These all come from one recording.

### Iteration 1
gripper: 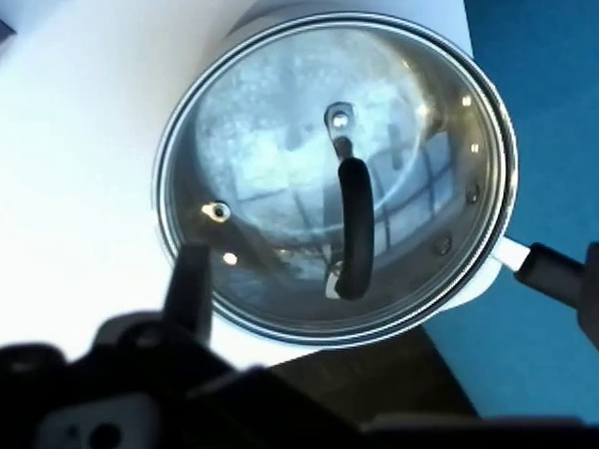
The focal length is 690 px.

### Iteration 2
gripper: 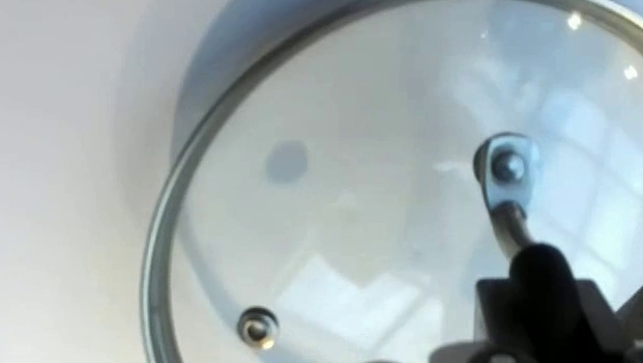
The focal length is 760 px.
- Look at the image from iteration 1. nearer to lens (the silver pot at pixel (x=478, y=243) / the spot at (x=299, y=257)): The silver pot at pixel (x=478, y=243).

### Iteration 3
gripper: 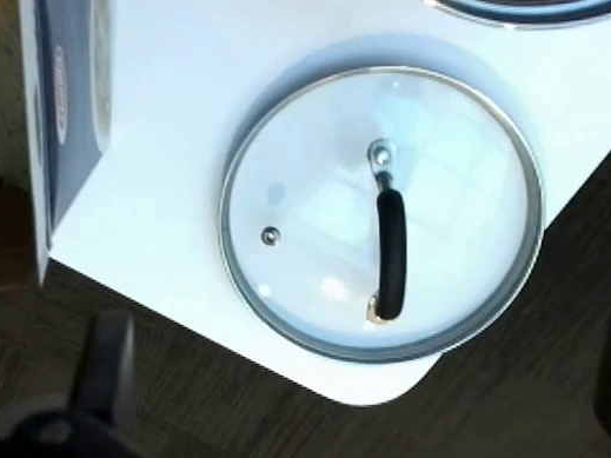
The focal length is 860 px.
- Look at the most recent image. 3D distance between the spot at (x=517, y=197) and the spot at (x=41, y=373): 92.2 centimeters.
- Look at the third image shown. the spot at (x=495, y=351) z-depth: 124.1 centimeters.
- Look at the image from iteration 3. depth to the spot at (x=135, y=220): 46.1 centimeters.
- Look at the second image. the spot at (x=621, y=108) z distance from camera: 19.9 centimeters.
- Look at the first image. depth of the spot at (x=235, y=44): 29.9 centimeters.
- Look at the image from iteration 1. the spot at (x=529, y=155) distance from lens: 64.0 centimeters.
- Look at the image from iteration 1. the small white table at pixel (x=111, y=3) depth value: 36.8 centimeters.
